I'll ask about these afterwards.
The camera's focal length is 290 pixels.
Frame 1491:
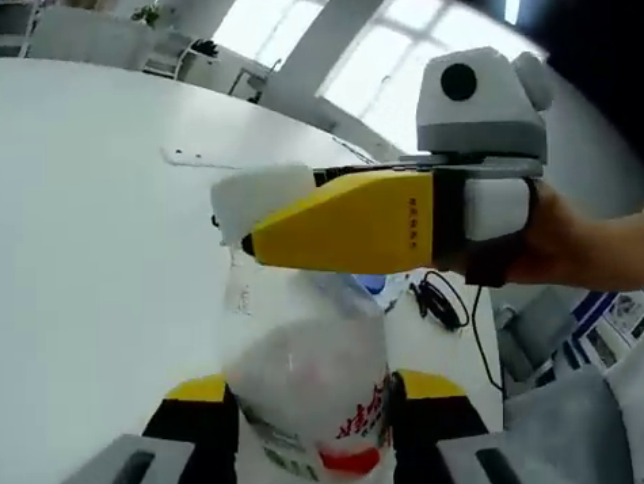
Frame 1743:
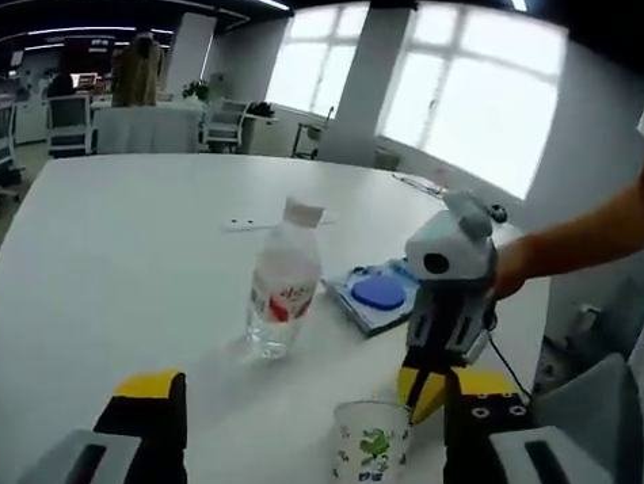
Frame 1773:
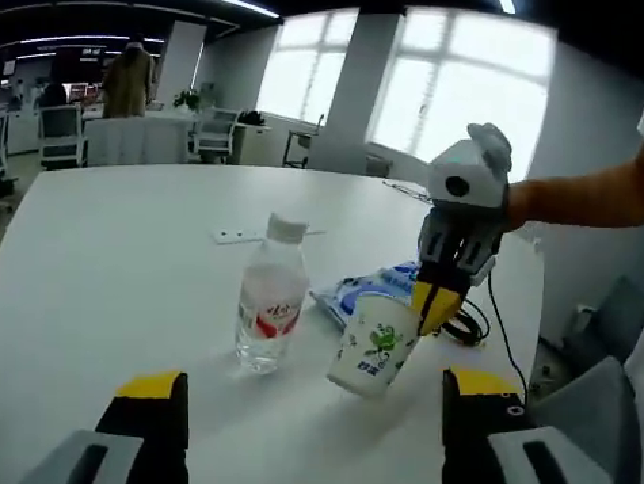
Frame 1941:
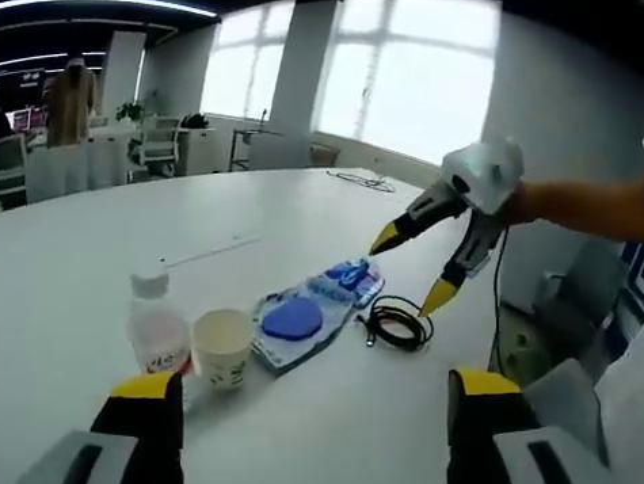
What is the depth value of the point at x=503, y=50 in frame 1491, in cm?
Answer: roughly 183.9 cm
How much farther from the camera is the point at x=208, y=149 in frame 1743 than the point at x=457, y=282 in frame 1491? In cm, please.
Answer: 244.2 cm
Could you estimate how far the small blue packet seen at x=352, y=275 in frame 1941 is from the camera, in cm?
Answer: roughly 57.3 cm
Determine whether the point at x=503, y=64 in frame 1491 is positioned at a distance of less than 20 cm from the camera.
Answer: yes
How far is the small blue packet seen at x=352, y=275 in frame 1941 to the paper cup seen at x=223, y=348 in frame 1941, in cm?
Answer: roughly 35.3 cm
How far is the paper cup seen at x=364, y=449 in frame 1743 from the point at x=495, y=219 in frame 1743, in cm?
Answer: roughly 176.6 cm
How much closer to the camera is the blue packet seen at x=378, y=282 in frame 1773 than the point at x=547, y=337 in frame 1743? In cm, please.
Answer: 134.1 cm
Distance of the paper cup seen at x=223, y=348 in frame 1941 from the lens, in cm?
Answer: roughly 26.0 cm
